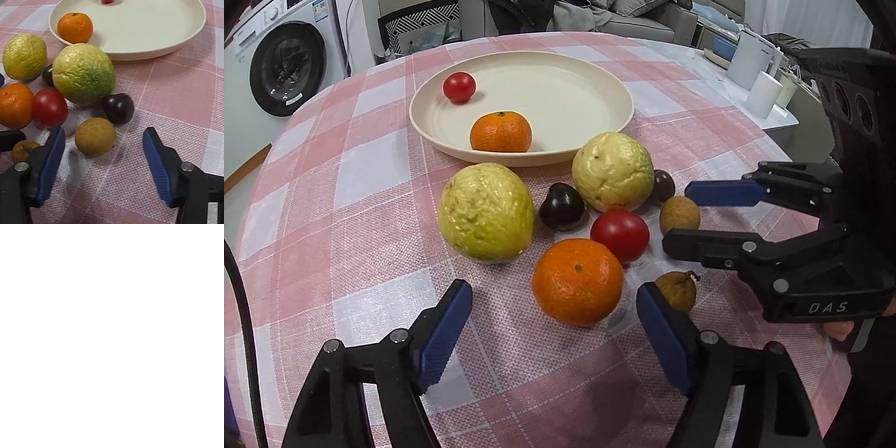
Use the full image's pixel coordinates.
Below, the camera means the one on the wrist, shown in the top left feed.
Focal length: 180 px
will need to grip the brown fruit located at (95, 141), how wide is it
roughly 2.8 cm

